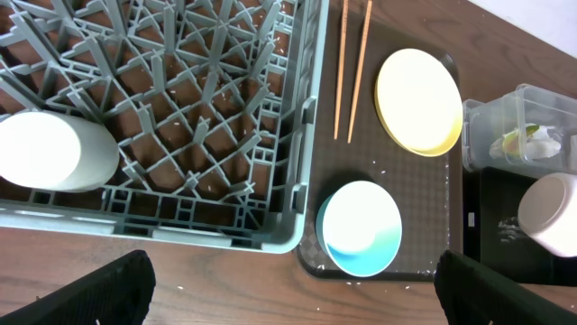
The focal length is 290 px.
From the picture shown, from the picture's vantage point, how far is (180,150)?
1.094 feet

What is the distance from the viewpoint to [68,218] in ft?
0.74

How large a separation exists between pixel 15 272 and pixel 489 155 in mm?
657

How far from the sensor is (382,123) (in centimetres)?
46.2

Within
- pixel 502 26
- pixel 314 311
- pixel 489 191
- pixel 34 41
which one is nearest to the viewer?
pixel 34 41

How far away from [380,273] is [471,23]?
535mm

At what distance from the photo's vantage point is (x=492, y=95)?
587 mm

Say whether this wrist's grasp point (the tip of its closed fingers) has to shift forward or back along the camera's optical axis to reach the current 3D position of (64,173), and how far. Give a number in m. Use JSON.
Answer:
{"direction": "forward", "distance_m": 0.128}

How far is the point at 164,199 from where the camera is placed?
32.4cm

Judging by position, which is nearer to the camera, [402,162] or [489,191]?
[402,162]

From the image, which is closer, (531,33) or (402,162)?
(402,162)

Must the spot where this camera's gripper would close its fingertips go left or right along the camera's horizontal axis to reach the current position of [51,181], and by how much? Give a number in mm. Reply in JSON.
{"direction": "left", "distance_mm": 181}

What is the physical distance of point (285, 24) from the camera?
0.41 m

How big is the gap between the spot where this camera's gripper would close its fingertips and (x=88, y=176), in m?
0.24

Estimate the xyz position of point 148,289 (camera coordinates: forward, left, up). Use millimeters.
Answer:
(101, 49, -44)

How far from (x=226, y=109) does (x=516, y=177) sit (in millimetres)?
555

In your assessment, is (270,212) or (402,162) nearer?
(270,212)

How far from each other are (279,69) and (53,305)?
37.2cm

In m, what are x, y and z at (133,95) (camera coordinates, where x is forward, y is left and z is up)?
(0.338, 0.182, 0.078)

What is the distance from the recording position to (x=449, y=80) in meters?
0.52

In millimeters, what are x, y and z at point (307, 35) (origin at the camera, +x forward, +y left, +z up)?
(362, -21, 158)

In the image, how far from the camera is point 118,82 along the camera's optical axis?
0.33 m

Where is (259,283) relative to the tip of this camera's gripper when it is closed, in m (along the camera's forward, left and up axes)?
(0.269, 0.038, -0.116)

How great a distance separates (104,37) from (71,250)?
0.761ft

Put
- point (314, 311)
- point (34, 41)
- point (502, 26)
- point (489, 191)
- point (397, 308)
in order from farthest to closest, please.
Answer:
point (502, 26), point (489, 191), point (397, 308), point (314, 311), point (34, 41)

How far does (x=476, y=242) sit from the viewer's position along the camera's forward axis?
0.48 meters

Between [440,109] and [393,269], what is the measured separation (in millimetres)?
285
